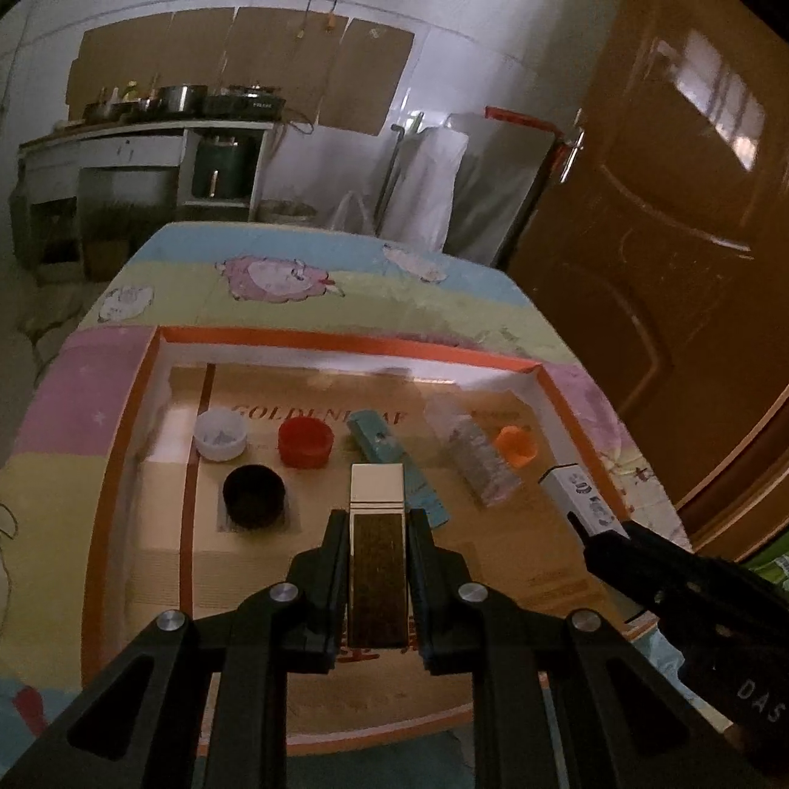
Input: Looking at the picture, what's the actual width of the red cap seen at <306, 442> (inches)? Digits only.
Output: 1.2
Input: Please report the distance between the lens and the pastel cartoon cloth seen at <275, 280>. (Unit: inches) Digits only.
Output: 13.5
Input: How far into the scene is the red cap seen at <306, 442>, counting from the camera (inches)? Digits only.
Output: 7.8
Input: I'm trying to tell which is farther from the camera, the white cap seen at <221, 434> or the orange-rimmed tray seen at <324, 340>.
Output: orange-rimmed tray
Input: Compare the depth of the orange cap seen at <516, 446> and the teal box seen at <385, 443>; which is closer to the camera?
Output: teal box
